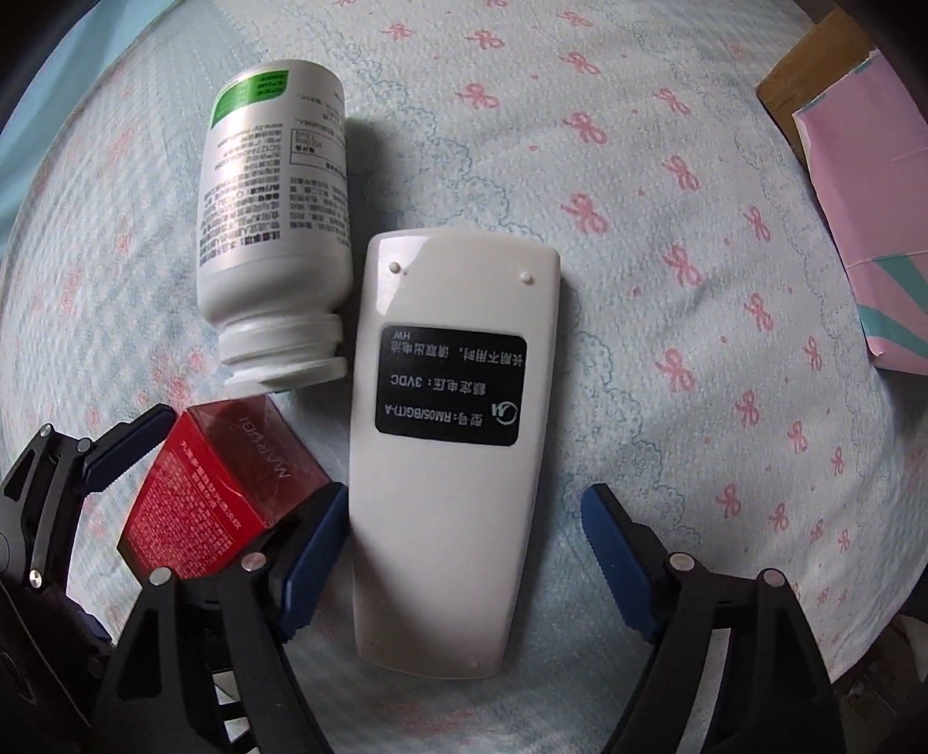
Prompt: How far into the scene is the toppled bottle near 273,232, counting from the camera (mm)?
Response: 70

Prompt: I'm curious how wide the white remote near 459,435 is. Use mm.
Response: 54

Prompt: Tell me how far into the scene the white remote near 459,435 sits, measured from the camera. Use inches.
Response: 3.7

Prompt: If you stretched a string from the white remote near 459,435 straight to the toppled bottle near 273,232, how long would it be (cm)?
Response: 7.1

